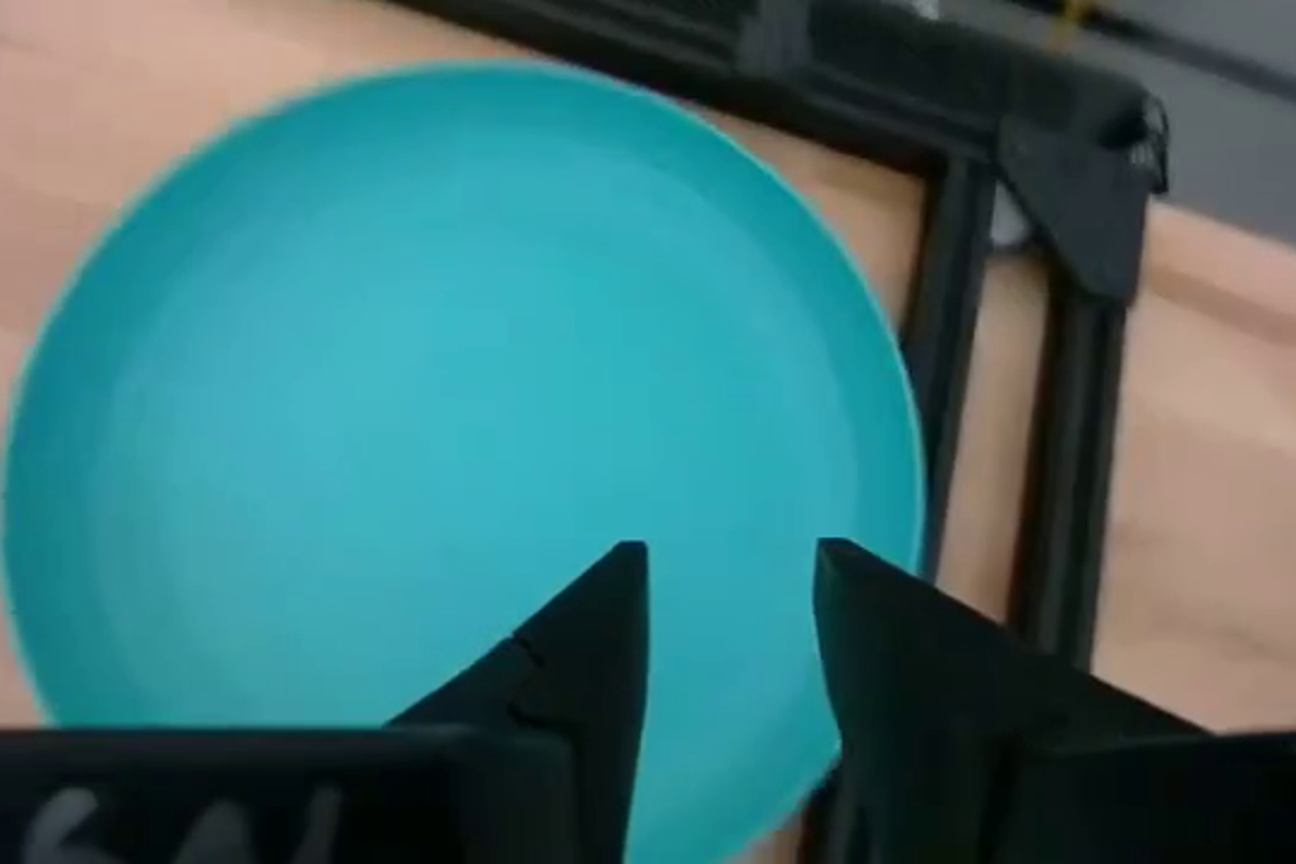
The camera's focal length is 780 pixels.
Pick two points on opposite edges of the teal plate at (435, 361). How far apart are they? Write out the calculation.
Real size ~ 24.8 cm
Opposite edges: (45, 330), (922, 543)
Size in the image = sqrt((922 - 45)**2 + (543 - 330)**2) = 902 px
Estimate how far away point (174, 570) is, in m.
0.215
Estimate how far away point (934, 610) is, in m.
0.080
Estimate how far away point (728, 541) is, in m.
0.240
